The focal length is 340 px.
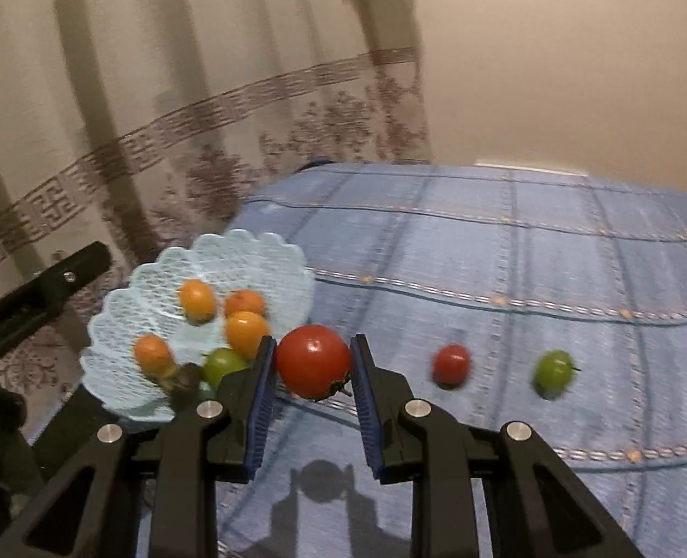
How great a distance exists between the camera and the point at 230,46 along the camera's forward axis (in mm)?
398

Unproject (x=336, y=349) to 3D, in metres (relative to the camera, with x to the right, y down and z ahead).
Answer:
(-0.002, 0.024, 0.112)

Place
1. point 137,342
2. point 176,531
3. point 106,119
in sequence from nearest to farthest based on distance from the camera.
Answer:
point 176,531, point 137,342, point 106,119

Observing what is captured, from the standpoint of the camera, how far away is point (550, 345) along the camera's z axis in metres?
0.224

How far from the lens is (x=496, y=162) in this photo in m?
1.000

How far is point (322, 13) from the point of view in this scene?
0.540 metres

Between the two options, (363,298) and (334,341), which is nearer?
(334,341)

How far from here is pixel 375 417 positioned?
7.9 centimetres

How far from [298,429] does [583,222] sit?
0.374m

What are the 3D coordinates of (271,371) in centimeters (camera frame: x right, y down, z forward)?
(-2.2, 2.9, 10.2)

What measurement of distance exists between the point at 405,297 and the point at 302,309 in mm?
101

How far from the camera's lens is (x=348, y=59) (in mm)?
621

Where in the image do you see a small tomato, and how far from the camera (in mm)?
[452, 364], 214 mm

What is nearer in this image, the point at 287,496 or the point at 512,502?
the point at 512,502

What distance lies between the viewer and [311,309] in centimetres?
30.5

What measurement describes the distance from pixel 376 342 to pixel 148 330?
0.222 m

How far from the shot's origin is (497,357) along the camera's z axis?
0.231m

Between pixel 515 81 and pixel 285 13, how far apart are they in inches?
28.40
